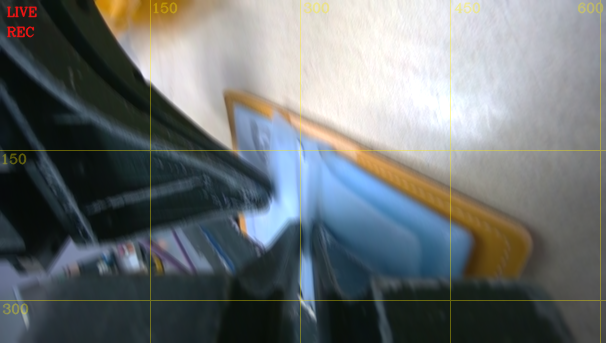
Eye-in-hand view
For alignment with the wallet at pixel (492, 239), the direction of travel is right.
